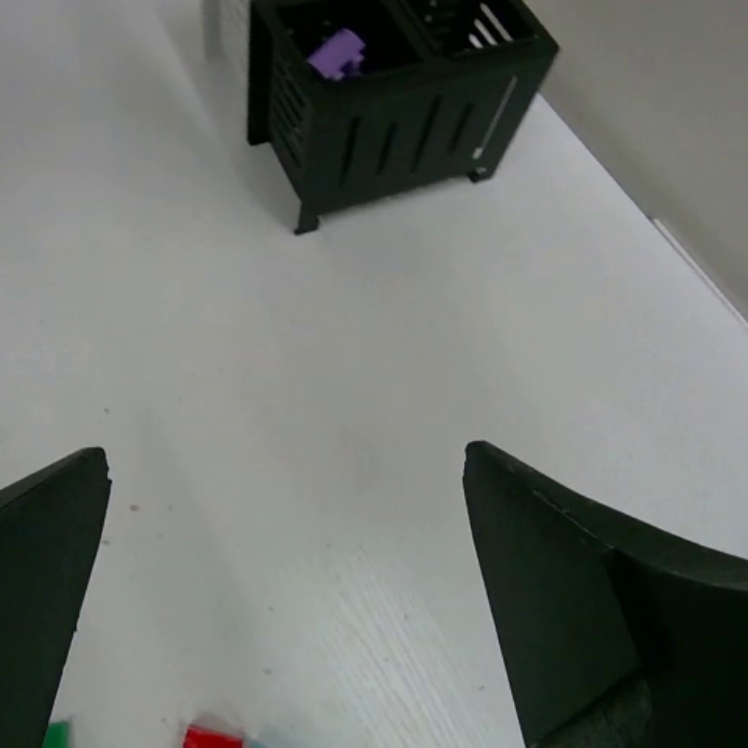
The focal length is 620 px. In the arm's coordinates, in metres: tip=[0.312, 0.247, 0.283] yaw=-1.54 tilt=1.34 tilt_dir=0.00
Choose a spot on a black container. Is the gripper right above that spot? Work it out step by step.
Black container: pixel (390, 109)
Going straight down, the gripper lands at: (247, 598)
Gap right in the image ≈ 0.079 m
Gap up in the image ≈ 0.288 m
Image right, in the arm's axes = (cos(yaw), sin(yaw)) = (cos(-1.54), sin(-1.54)) = (0.031, -1.000)
Image up, in the arm's axes = (-sin(yaw), cos(yaw)) = (1.000, 0.031)
Move = gap right · image right + gap up · image up = 0.079 · (0.031, -1.000) + 0.288 · (1.000, 0.031) = (0.290, -0.070) m
Goal = tip + move = (0.312, 0.247) + (0.290, -0.070) = (0.602, 0.177) m
Length of the move = √(0.290² + (-0.070)²) = 0.298 m
Lined up (within 0.02 m)? 0.298 ≥ 0.02, so no
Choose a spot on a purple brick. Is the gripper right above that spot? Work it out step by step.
Purple brick: pixel (338, 55)
Going straight down, the gripper lands at: (247, 598)
Gap right in the image ≈ 0.040 m
Gap up in the image ≈ 0.303 m
Image right, in the arm's axes = (cos(yaw), sin(yaw)) = (cos(-1.54), sin(-1.54)) = (0.031, -1.000)
Image up, in the arm's axes = (-sin(yaw), cos(yaw)) = (1.000, 0.031)
Move = gap right · image right + gap up · image up = 0.040 · (0.031, -1.000) + 0.303 · (1.000, 0.031) = (0.304, -0.031) m
Goal = tip + move = (0.312, 0.247) + (0.304, -0.031) = (0.616, 0.216) m
Length of the move = √(0.304² + (-0.031)²) = 0.306 m
Lined up (within 0.02 m)? 0.306 ≥ 0.02, so no
